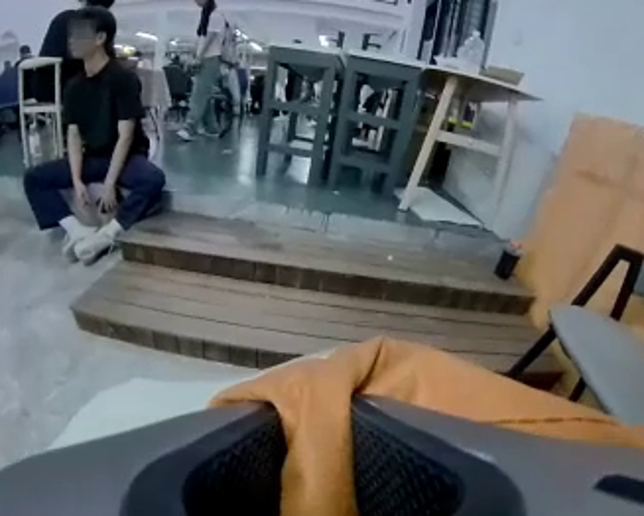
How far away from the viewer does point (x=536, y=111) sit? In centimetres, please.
139.5
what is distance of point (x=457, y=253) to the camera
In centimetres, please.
138.9
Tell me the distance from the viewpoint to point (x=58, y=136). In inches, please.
53.1
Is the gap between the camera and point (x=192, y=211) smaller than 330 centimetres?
yes
